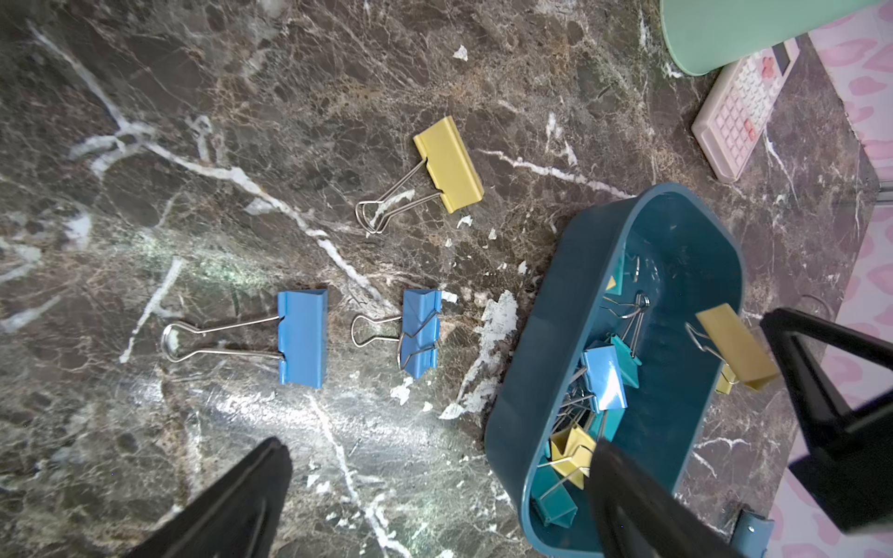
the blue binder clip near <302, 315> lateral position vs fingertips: left by 7cm
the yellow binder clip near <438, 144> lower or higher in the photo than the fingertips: higher
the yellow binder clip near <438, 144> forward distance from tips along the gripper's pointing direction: 14cm
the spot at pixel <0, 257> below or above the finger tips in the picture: above
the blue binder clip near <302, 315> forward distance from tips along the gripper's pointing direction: 8cm
